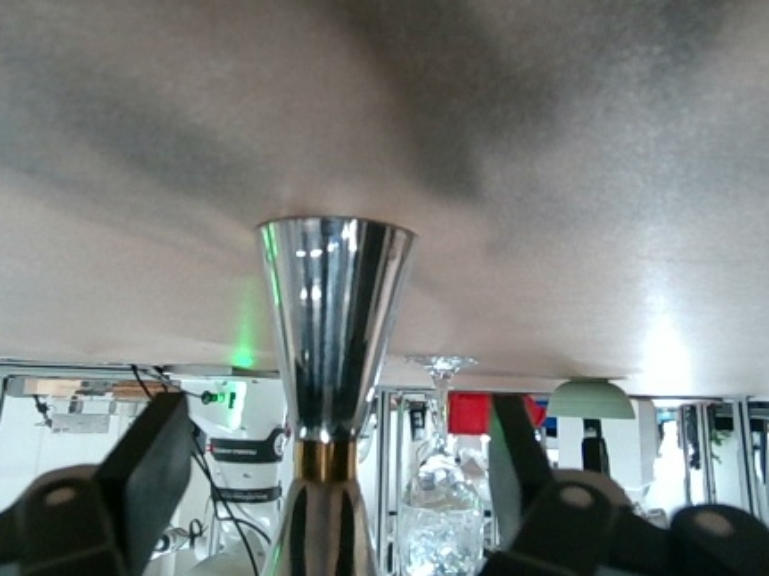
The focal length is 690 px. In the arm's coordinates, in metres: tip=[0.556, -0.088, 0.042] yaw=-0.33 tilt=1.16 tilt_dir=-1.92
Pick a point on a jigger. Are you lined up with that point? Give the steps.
Jigger: pixel (334, 323)
Spot straight below the gripper: (343, 245)
Error right in the picture ~ 0.000 m
Error up in the picture ~ 0.014 m (as if seen from straight overhead; perspective puts the point's pixel below the landing spot)
Picture right, in the arm's axes = (cos(yaw), sin(yaw)) = (cos(-0.33), sin(-0.33)) = (0.946, -0.324)
Picture up, in the arm's axes = (-sin(yaw), cos(yaw)) = (0.324, 0.946)
Move = error right * picture right + error up * picture up = 0.000 * (0.946, -0.324) + 0.014 * (0.324, 0.946) = (0.005, 0.013) m
Goal = tip + move = (0.556, -0.088) + (0.005, 0.013) = (0.561, -0.075) m
Length of the move = sqrt(0.005**2 + 0.013**2) = 0.014 m
Lined up (within 0.02 m)? 0.014 < 0.02, so yes
